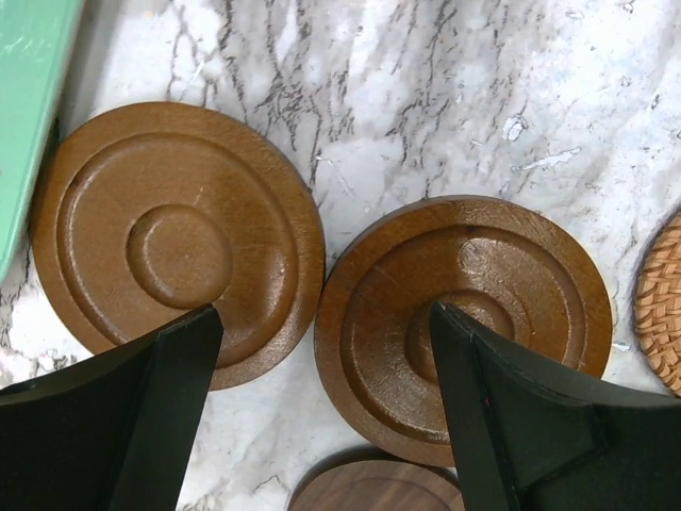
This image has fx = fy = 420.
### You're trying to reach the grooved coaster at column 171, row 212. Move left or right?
left

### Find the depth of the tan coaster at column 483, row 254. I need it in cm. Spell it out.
fifteen centimetres

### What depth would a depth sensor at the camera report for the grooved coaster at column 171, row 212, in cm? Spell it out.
fifteen centimetres

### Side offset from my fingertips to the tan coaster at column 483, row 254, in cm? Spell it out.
right six centimetres

